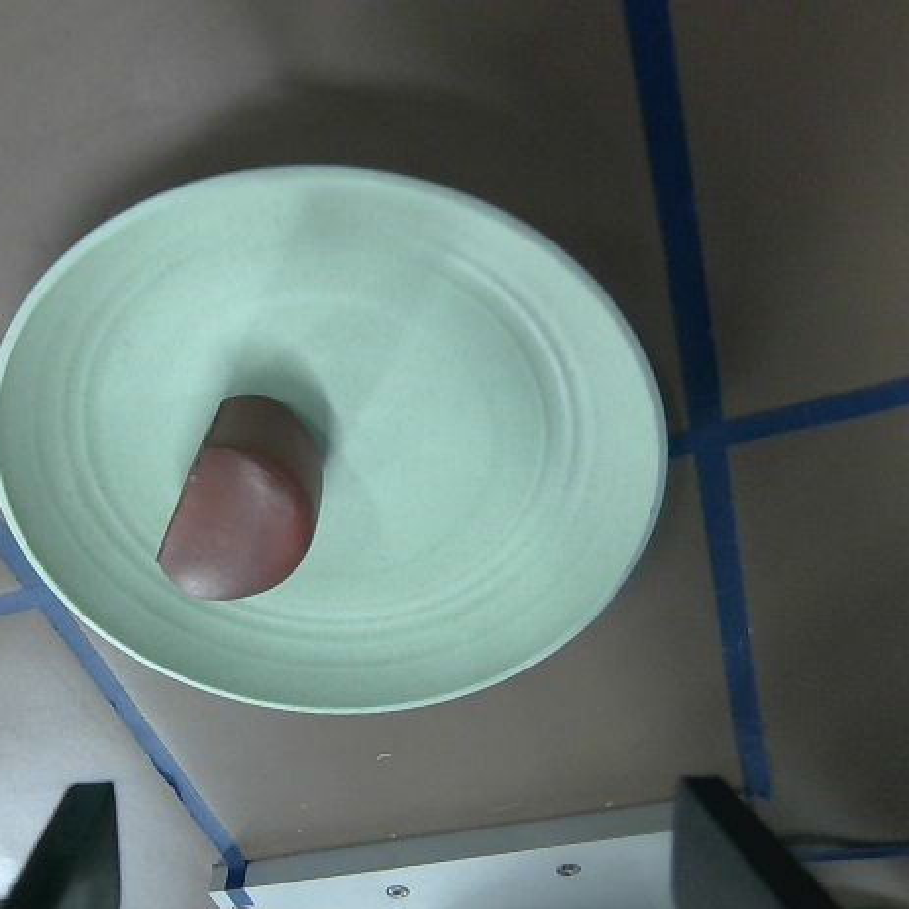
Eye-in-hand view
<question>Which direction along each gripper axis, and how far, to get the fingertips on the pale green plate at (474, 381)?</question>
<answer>Right: 1.3 inches, up: 2.9 inches and forward: 4.6 inches.</answer>
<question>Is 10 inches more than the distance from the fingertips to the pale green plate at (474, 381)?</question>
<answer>Yep.</answer>
